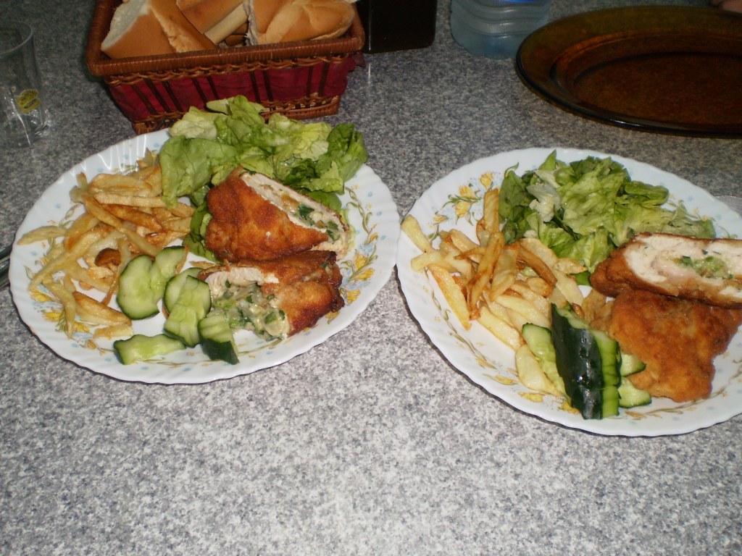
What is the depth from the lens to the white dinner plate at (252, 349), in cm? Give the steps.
Edges: (9, 254), (397, 254)
True size across the line of sight ≈ 25.7 cm
Size in the image = 397 − 9 = 388 px
Focal length ≈ 770 px
Distance from the camera = focal length × true size / size in the image = 770 × 25.7 / 388 = 51.0 cm
